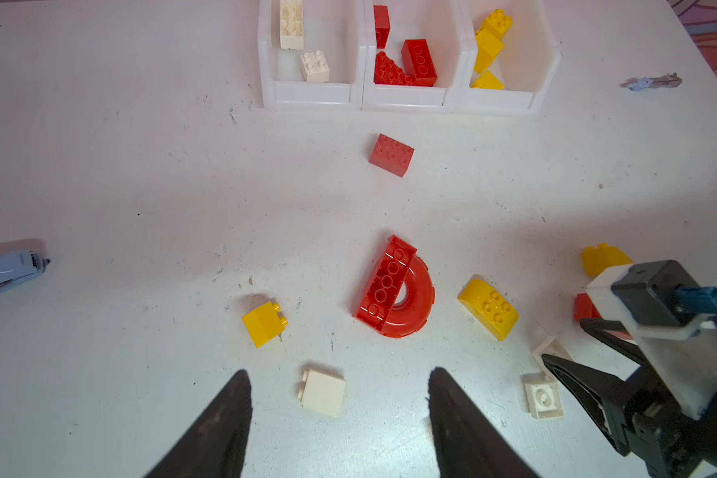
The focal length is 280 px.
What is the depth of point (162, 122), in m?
0.352
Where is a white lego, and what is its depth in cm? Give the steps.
Pixel: (321, 393)
Edge pixels: (302, 387), (342, 399)
Span in the image = √((342 − 302)² + (399 − 387)²) = 42 px
True span ≈ 4.0 cm
Depth = focal length × true span / span in the image = 280 × 4.0 / 42 = 26.7 cm
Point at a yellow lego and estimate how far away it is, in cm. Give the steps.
Pixel: (481, 299)
Edge pixels: (478, 319), (502, 296)
Span in the image = √((502 − 478)² + (319 − 296)²) = 33 px
True span ≈ 3.6 cm
Depth = focal length × true span / span in the image = 280 × 3.6 / 33 = 30.5 cm
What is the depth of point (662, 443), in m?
0.198
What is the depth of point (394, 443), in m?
0.283
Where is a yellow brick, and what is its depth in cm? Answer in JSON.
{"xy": [486, 82], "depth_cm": 37.7}
